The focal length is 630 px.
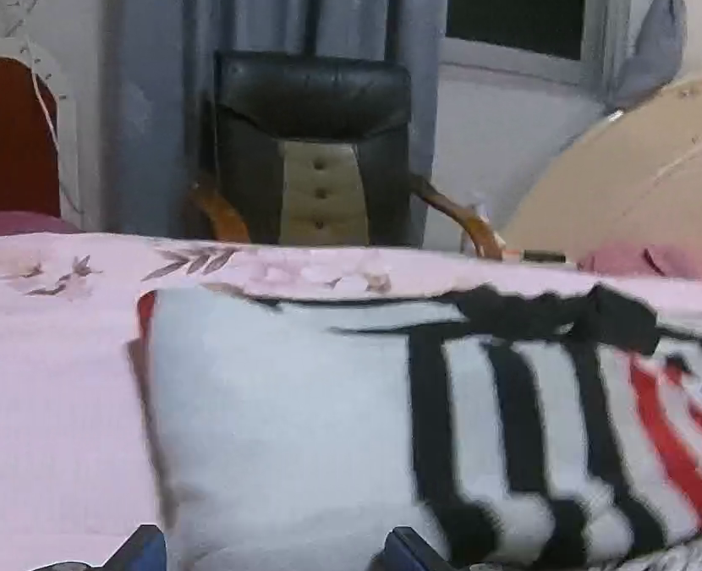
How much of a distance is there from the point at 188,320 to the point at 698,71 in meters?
1.933

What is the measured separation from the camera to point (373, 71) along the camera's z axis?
1.414 metres

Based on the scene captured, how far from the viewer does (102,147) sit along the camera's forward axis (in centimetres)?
151.2

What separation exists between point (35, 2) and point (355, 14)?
0.797 m

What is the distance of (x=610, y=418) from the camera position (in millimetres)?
253

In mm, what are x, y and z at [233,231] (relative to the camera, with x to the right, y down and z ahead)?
(-196, -94, 1071)

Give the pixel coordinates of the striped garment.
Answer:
(318, 438)

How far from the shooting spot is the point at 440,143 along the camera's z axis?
67.84 inches

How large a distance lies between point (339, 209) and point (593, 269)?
813 mm

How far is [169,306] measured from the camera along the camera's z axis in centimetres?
28.3

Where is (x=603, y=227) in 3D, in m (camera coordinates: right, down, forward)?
(0.758, -0.192, 1.813)

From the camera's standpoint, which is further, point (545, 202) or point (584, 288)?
point (545, 202)

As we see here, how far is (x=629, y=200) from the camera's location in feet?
5.870

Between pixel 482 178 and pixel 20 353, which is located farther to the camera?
pixel 482 178

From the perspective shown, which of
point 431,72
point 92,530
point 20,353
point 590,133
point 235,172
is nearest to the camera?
point 92,530

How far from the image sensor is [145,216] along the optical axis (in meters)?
1.511

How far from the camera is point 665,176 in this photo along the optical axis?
5.806 ft

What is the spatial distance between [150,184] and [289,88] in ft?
1.409
